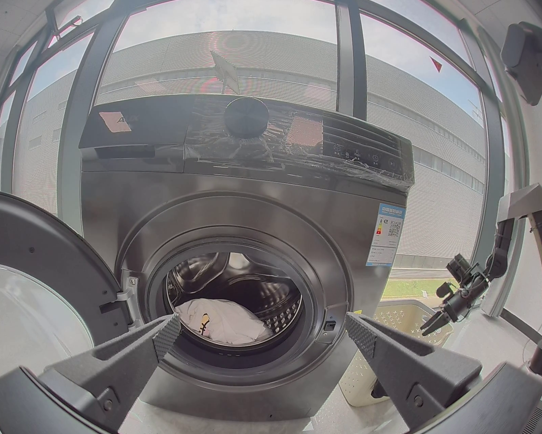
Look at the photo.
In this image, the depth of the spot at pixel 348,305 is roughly 380 mm.
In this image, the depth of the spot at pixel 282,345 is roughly 450 mm.
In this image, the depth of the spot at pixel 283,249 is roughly 338 mm.
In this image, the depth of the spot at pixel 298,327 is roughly 460 mm.
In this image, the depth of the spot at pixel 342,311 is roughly 382 mm.
